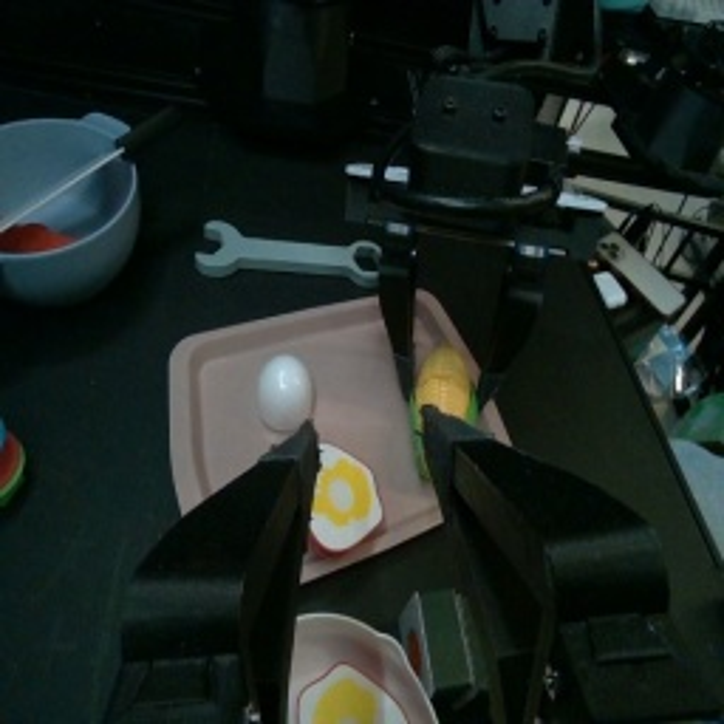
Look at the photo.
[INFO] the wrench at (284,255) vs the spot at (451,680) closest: The spot at (451,680)
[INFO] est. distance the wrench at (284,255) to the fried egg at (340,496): 7.1 inches
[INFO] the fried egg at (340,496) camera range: 10.9 inches
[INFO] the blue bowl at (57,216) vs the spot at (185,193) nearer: The blue bowl at (57,216)
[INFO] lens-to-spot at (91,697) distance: 8.6 inches
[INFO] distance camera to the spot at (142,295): 13.6 inches
